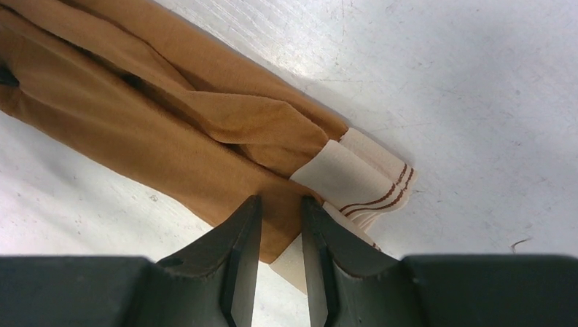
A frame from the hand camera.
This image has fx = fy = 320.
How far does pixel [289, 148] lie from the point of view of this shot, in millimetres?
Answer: 136 millimetres.
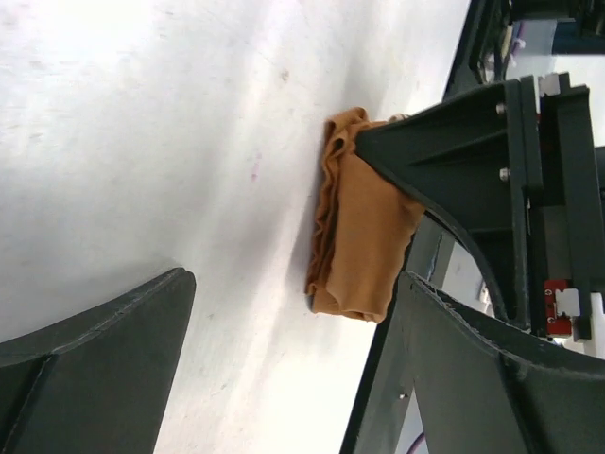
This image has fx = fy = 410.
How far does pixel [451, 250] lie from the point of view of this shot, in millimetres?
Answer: 466 millimetres.
